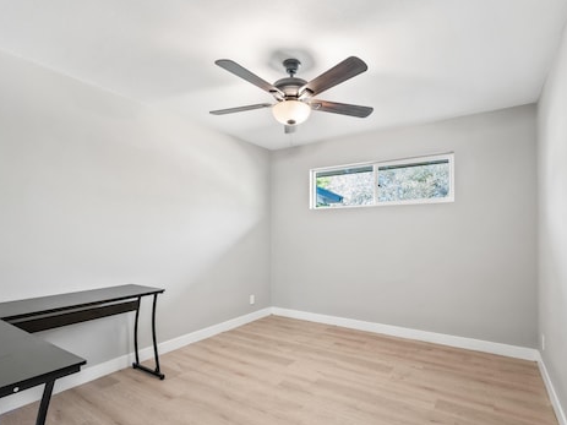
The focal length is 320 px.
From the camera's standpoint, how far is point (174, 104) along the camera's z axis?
3273 millimetres

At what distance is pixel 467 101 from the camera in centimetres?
303

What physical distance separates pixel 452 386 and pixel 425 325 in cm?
109

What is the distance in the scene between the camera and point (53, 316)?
89.0 inches

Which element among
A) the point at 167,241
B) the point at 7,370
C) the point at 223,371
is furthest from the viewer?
the point at 167,241

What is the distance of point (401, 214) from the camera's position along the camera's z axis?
374cm

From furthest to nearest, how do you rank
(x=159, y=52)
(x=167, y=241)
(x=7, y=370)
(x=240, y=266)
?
(x=240, y=266) → (x=167, y=241) → (x=159, y=52) → (x=7, y=370)

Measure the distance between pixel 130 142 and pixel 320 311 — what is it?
10.0ft

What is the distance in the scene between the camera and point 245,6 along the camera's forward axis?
6.13 feet

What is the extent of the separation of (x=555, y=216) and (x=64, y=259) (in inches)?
147

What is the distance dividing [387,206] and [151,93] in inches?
111

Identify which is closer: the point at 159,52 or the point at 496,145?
the point at 159,52

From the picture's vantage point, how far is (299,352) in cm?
322

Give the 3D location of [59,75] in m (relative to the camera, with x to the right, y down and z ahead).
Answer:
(-1.78, -1.08, 2.69)

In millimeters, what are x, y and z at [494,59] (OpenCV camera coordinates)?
(1554, -1115, 2319)

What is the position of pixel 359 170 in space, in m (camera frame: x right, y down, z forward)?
(1.02, -0.54, 4.18)

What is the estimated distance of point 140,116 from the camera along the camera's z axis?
3.19m

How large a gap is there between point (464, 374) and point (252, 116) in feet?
10.6

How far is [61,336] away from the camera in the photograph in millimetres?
2521

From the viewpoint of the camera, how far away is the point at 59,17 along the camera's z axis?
2.03m

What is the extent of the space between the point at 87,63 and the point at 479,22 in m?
2.73

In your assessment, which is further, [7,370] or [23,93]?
[23,93]
